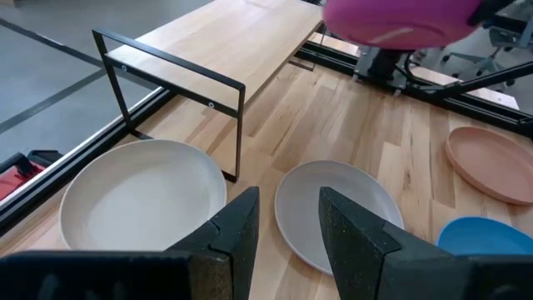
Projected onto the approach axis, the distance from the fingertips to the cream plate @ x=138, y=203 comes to 0.226 metres.
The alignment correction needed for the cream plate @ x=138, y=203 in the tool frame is 0.189 metres to the left and 0.137 metres down.
